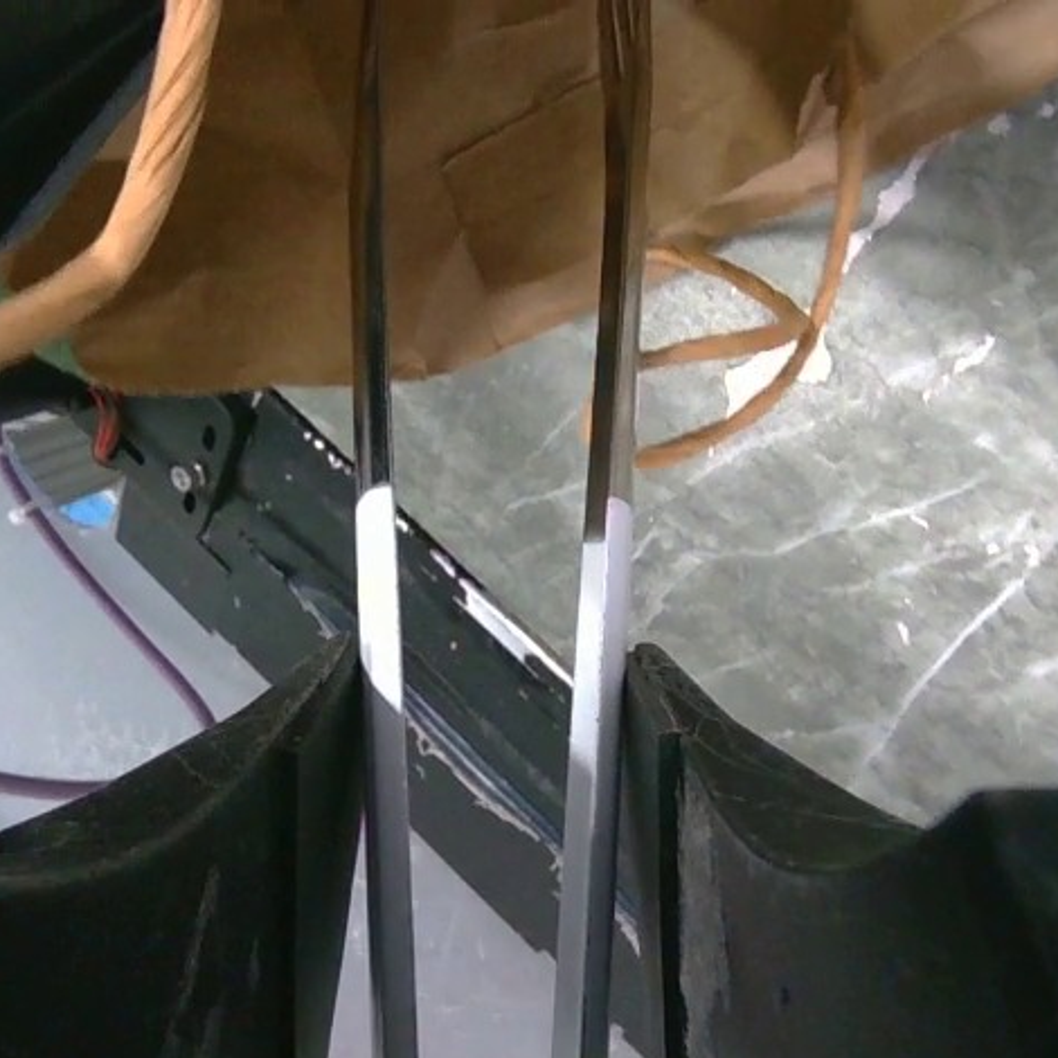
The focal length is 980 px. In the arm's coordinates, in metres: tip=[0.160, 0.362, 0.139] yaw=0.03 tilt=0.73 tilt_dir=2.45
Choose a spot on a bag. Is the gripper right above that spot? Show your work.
Bag: pixel (809, 88)
Spot straight below the gripper: (803, 439)
Error right in the picture ≈ -0.005 m
Error up in the picture ≈ 0.081 m
Picture right, in the arm's axes = (cos(yaw), sin(yaw)) = (cos(0.03), sin(0.03)) = (1.000, 0.030)
Picture up, in the arm's axes = (-sin(yaw), cos(yaw)) = (-0.030, 1.000)
Move = error right * picture right + error up * picture up = -0.005 * (1.000, 0.030) + 0.081 * (-0.030, 1.000) = (-0.007, 0.081) m
Goal = tip + move = (0.160, 0.362) + (-0.007, 0.081) = (0.153, 0.443) m
Distance to move = sqrt((-0.007)^2 + 0.081^2) = 0.081 m
Lined up (within 0.02 m)? 0.081 >= 0.02, so no
